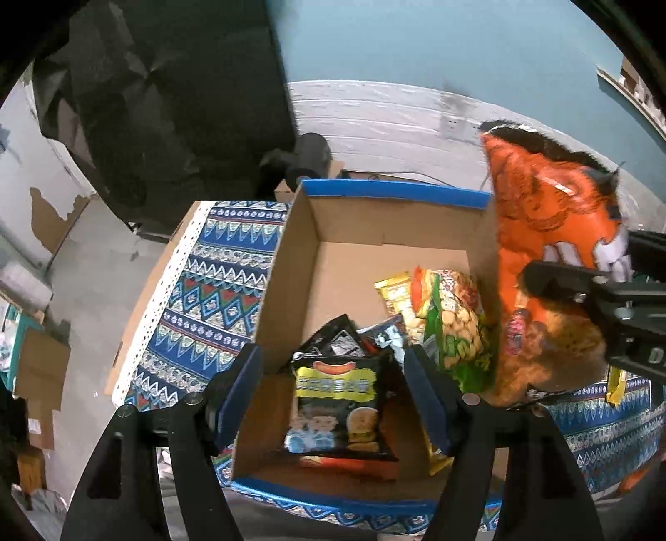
Say the depth of the cardboard box seen at (291, 266). Measure in cm. Answer: 25.9
Which sits further from the lens, pixel (157, 215) or pixel (302, 319)? Answer: pixel (157, 215)
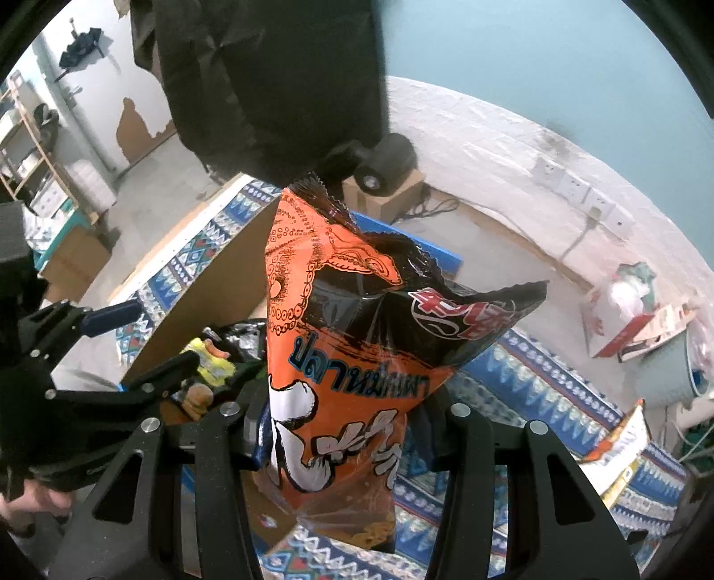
Say the depth of pixel (442, 223). Measure in cm. Answer: 85.5
Which sits further from the lens, pixel (529, 200) or pixel (384, 332)? Answer: pixel (529, 200)
